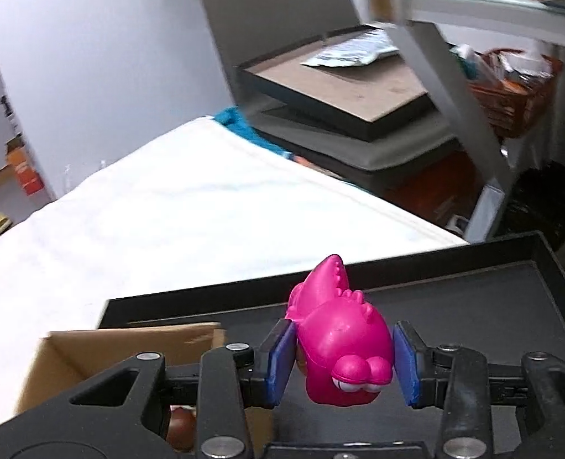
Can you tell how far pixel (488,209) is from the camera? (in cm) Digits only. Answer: 64.8
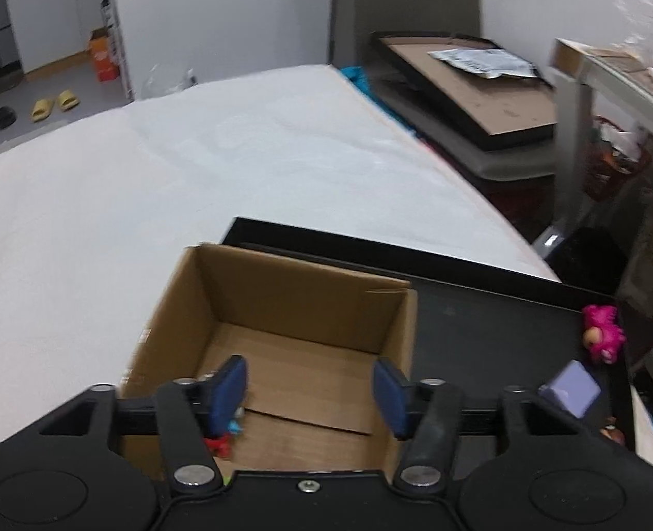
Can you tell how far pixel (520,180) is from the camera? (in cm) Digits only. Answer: 56.1
